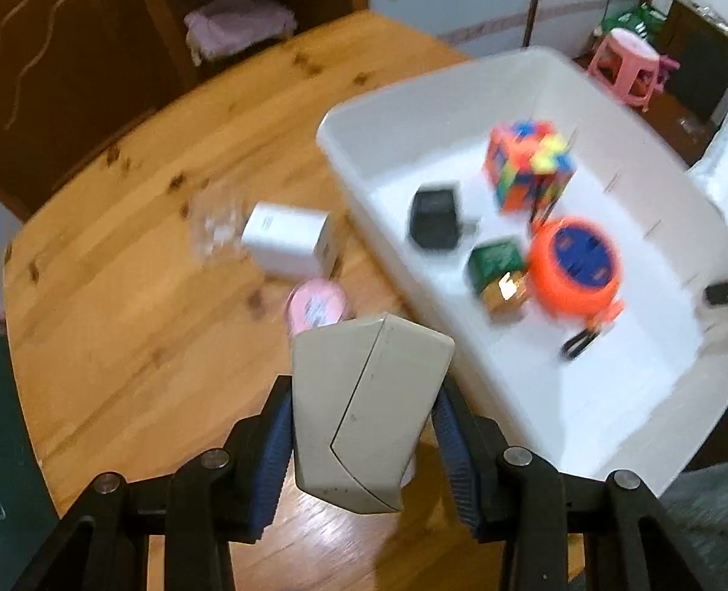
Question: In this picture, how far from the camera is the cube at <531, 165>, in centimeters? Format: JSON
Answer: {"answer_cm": 25.1}

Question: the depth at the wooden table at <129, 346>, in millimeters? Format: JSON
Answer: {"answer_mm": 280}

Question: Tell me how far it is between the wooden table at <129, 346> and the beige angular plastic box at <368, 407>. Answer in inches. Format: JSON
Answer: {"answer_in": 10.8}

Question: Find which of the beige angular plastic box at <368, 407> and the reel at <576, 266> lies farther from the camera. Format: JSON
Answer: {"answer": "reel"}

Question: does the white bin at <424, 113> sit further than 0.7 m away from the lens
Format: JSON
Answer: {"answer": false}

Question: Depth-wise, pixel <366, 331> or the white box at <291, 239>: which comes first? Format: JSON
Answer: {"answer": "pixel <366, 331>"}

